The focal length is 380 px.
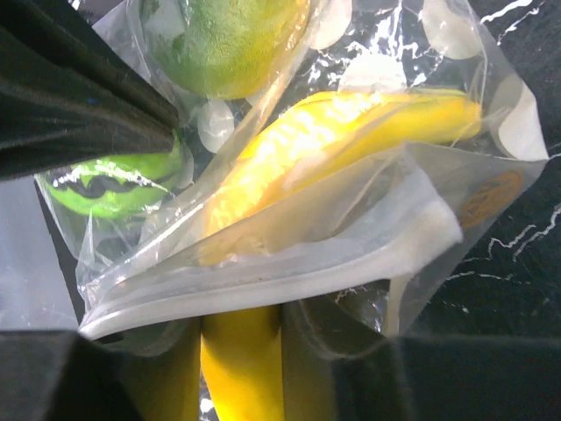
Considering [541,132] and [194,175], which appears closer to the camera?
[541,132]

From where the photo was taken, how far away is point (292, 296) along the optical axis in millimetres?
96

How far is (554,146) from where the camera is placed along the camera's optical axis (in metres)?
0.123

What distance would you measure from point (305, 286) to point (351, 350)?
2.16 inches

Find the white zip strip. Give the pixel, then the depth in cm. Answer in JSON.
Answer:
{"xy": [272, 262], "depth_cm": 10.3}

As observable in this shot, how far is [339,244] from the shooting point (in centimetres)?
10.5

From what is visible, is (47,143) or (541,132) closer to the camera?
(541,132)

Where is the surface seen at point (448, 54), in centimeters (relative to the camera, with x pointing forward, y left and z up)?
(13.8, -5.8, 5.4)

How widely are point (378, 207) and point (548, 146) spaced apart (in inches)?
2.37

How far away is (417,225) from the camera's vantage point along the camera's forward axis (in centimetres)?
10.1

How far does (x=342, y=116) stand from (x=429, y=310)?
0.085 metres

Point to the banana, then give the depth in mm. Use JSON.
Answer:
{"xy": [342, 131], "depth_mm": 119}

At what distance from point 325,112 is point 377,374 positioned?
0.099 m

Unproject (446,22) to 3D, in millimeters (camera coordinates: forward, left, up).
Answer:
(136, -57, 65)

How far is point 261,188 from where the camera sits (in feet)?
0.396

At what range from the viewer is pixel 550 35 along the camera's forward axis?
0.121 meters

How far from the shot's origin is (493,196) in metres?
0.130

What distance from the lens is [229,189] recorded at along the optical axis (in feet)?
0.412

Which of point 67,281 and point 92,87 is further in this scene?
point 67,281
